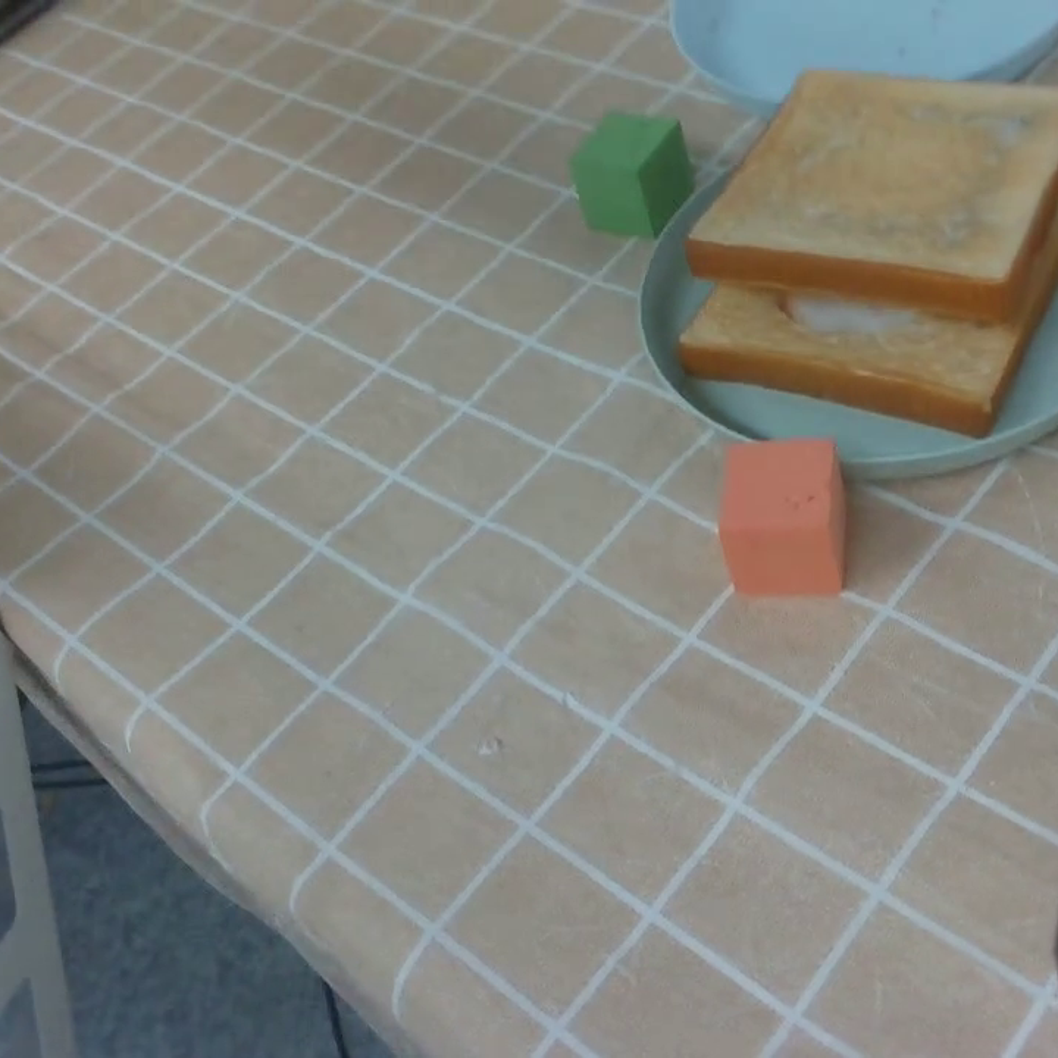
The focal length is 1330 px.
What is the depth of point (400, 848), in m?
0.402
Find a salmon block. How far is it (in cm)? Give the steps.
Position in the image: (782, 494)
Edge pixels: (782, 441), (782, 594)
Size in pixels = 594 − 441 = 153 px
True size ≈ 4.8 cm
Distance = focal length × true size ÷ size in pixels = 1330 × 4.8 ÷ 153 = 41.7 cm
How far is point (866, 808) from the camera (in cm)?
37.6
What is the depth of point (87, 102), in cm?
74.8
